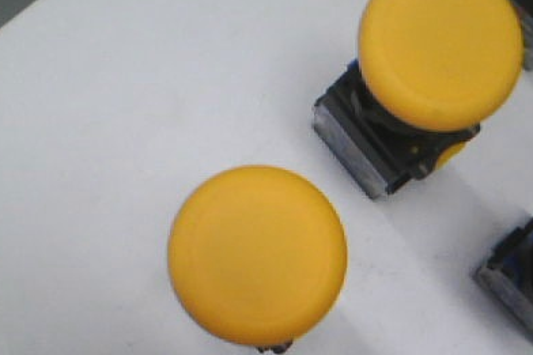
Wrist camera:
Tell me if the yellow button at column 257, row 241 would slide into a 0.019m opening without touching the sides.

No.

